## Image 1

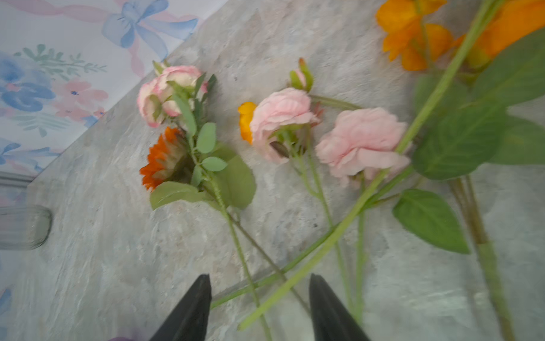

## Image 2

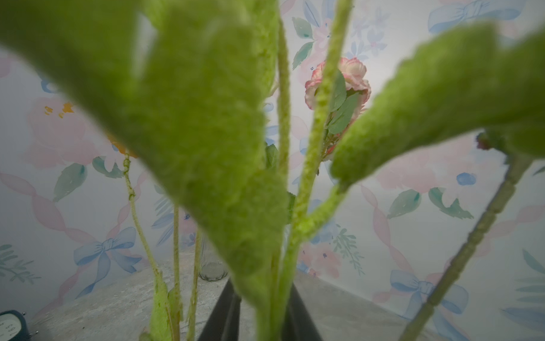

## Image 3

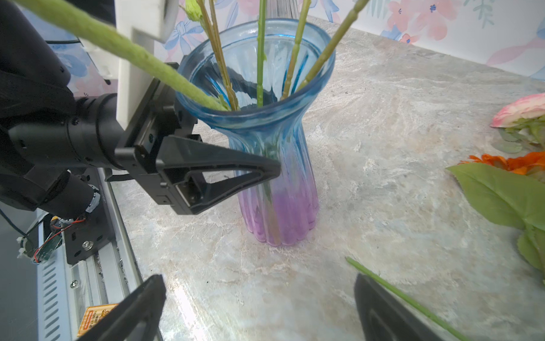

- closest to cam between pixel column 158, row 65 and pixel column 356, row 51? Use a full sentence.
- Comparing how far pixel column 158, row 65 and pixel column 356, row 51 are from the camera, the nearer is pixel column 158, row 65.
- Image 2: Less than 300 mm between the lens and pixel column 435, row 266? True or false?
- false
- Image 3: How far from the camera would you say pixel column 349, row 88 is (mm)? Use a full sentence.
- Seen from the camera, pixel column 349, row 88 lies at a depth of 441 mm.
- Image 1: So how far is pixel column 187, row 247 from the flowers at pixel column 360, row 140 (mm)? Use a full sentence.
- The straight-line distance between pixel column 187, row 247 and the flowers at pixel column 360, row 140 is 257 mm.
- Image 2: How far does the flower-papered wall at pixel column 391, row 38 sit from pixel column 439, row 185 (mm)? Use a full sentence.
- The distance of pixel column 439, row 185 from the flower-papered wall at pixel column 391, row 38 is about 349 mm.
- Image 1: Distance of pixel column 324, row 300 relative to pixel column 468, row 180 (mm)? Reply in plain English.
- Straight-line distance, pixel column 468, row 180 to pixel column 324, row 300: 163 mm.
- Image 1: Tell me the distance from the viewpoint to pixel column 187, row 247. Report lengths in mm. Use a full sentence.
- The camera sees pixel column 187, row 247 at a depth of 282 mm.
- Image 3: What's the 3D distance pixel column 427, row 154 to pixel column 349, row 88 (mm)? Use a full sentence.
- The real-world distance between pixel column 427, row 154 and pixel column 349, row 88 is approximately 195 mm.
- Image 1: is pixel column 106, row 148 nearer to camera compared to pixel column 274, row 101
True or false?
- false
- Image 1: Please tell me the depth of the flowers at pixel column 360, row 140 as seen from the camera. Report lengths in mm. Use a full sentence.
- The z-distance from the camera to the flowers at pixel column 360, row 140 is 173 mm.
